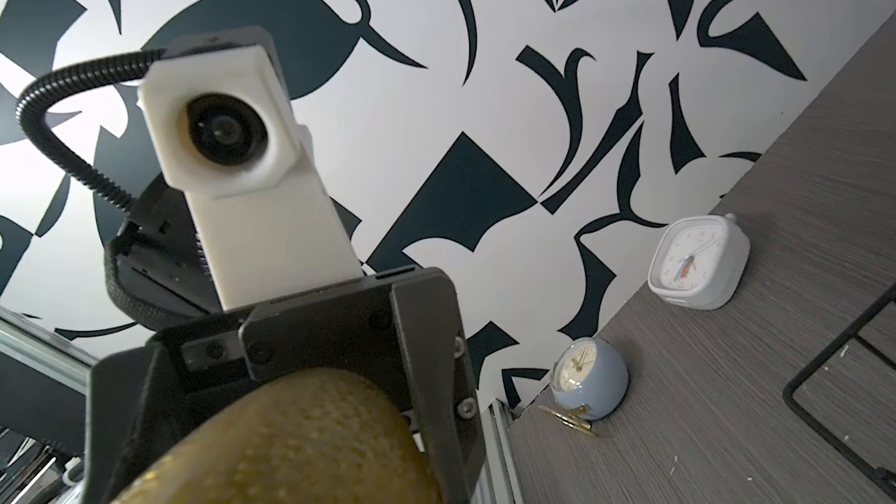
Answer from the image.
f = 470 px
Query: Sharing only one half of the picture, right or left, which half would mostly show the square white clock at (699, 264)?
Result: Right.
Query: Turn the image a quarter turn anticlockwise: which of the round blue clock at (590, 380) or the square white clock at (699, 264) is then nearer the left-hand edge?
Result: The square white clock.
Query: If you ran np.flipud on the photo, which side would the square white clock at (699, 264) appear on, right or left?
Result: Right.
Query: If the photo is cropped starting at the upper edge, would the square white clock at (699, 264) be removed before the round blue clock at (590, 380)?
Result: Yes.
